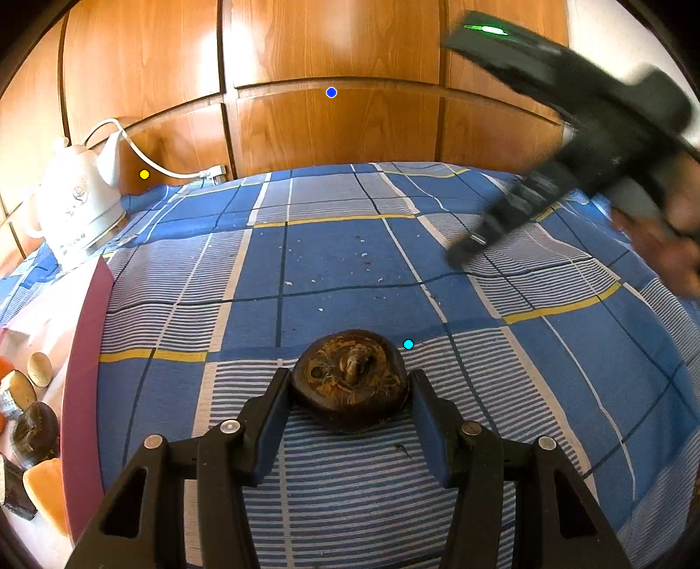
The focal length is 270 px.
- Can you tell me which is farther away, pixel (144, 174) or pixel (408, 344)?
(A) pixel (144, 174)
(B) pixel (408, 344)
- A
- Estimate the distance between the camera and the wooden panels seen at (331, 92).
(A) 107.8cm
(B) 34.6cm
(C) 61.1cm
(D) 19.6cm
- B
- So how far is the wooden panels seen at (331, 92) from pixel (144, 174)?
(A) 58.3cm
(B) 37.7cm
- B
